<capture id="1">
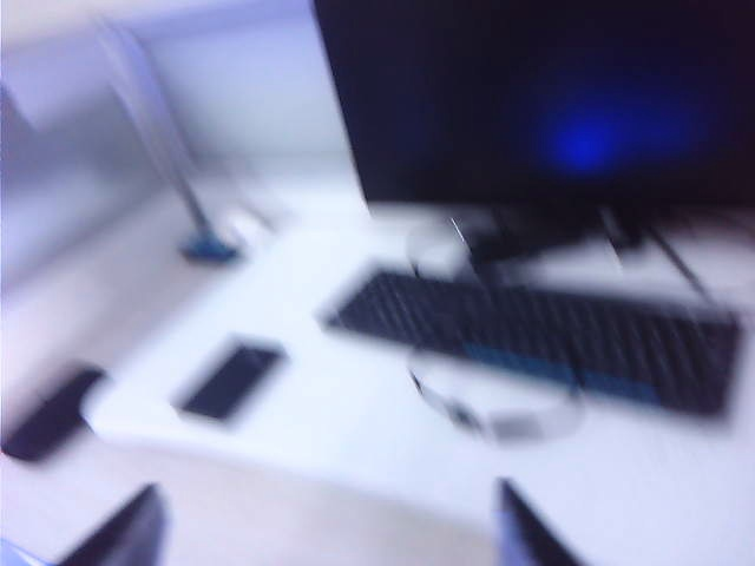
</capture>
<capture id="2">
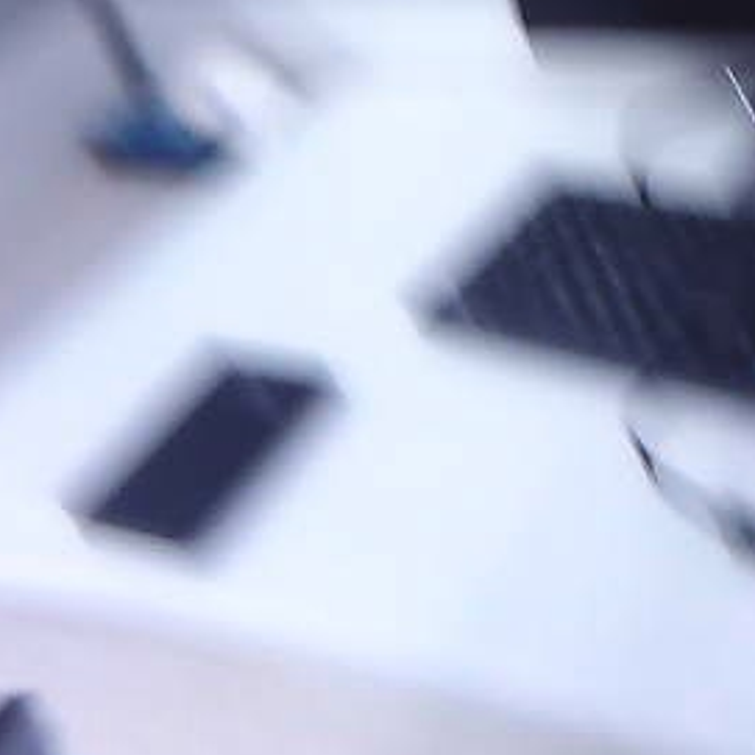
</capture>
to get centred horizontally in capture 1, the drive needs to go right.
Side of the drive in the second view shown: left.
